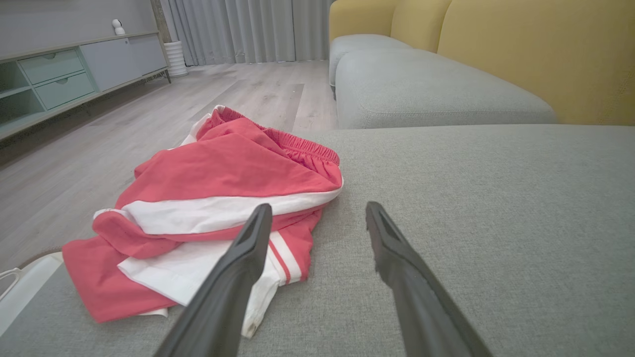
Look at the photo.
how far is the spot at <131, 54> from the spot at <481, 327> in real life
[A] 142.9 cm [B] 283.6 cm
[B] 283.6 cm
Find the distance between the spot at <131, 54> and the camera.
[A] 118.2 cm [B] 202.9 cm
[B] 202.9 cm
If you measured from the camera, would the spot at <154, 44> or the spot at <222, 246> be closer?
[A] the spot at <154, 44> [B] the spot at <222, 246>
[B] the spot at <222, 246>
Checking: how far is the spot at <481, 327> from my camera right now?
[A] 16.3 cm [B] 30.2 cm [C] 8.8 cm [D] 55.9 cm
[A] 16.3 cm
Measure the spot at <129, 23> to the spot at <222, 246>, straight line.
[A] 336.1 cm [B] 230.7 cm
[A] 336.1 cm
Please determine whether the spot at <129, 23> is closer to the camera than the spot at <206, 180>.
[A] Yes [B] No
[B] No
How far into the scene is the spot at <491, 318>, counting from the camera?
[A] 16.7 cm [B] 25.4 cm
[A] 16.7 cm
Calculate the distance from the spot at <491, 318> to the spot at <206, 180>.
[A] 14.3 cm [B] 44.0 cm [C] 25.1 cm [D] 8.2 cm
[C] 25.1 cm
